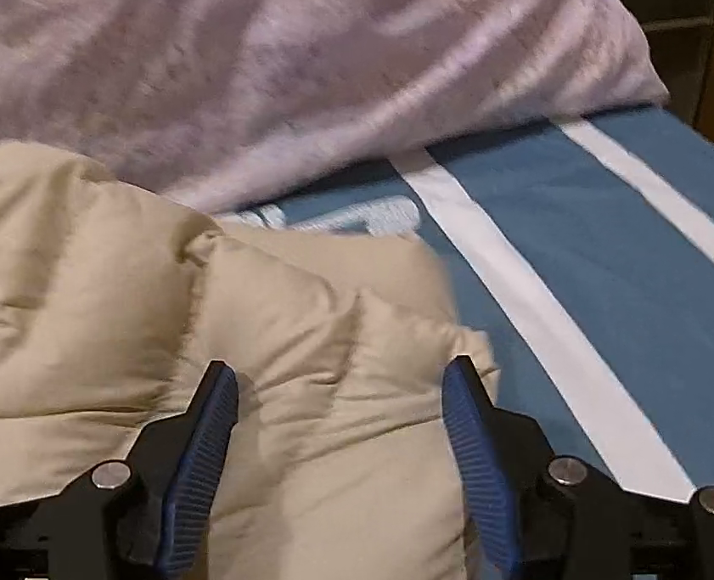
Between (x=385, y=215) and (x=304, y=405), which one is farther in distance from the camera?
(x=385, y=215)

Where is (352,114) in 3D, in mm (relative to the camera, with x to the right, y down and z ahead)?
(-2, -102, 291)

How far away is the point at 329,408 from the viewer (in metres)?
0.123

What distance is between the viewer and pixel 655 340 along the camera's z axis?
0.708ft

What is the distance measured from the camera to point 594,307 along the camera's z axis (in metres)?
0.234

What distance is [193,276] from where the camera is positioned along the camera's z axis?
0.137 metres

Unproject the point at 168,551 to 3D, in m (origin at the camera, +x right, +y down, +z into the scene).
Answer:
(-0.027, 0.039, 0.067)

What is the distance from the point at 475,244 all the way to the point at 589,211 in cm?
7.7

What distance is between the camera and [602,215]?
0.915ft

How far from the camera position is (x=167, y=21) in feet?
0.787

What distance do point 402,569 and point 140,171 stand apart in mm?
270

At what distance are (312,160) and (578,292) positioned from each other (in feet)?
0.546

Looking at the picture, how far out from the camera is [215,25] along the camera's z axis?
0.248 m

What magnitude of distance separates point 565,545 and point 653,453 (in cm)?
14.7

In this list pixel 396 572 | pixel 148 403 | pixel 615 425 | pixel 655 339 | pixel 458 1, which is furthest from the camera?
pixel 458 1

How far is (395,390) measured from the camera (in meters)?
0.126

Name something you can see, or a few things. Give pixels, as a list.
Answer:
- cream jacket (91,301)

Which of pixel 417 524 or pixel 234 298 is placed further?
pixel 234 298
